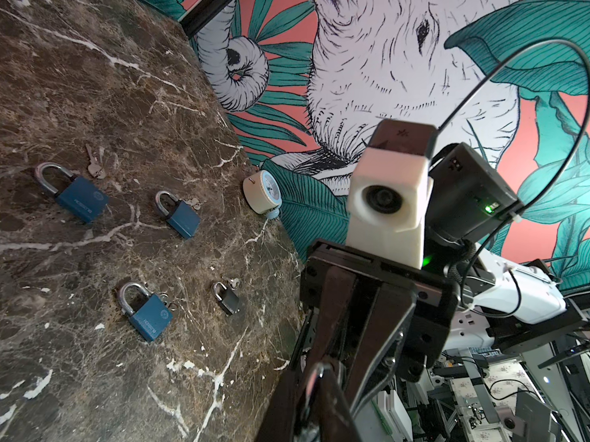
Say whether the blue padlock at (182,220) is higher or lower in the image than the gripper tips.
In the image, the blue padlock at (182,220) appears higher than the gripper tips.
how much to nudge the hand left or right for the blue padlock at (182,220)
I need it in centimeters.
Something like 17.2 centimeters left.
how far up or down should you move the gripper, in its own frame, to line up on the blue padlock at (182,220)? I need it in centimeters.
Shift 7.5 centimeters down.
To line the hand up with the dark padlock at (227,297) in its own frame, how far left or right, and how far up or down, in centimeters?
Shift 11.4 centimeters left and 18.8 centimeters down.
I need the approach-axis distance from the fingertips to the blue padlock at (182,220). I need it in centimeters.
Around 29.7 centimeters to go.
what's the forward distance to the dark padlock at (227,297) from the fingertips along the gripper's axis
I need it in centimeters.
Looks like 27.1 centimeters.
